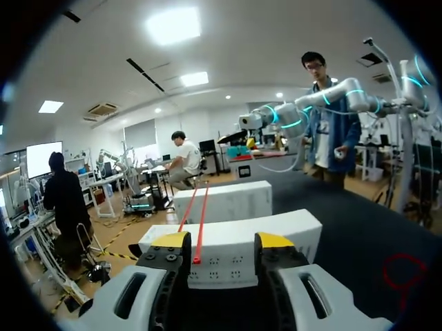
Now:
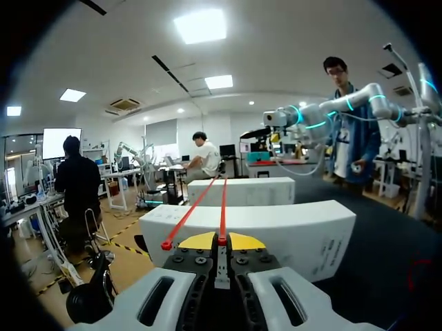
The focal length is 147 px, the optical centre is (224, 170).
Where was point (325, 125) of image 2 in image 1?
[301, 124]
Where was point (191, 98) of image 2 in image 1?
[168, 98]
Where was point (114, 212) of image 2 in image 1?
[103, 220]
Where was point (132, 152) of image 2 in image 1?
[113, 158]
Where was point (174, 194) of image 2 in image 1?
[159, 195]
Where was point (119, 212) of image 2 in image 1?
[108, 220]
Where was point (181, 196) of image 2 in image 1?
[166, 196]
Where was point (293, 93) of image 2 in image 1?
[270, 84]
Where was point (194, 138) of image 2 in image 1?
[173, 138]
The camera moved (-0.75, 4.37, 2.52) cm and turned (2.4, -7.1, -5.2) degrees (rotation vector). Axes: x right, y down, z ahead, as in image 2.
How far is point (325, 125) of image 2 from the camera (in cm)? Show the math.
Same point in image 1: (301, 124)
Lens distortion: too large to triangulate
Depth by eye ≈ 51.7 cm
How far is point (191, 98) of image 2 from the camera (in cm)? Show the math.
Same point in image 1: (168, 98)
Lens distortion: too large to triangulate
Depth by eye ≈ 368.0 cm
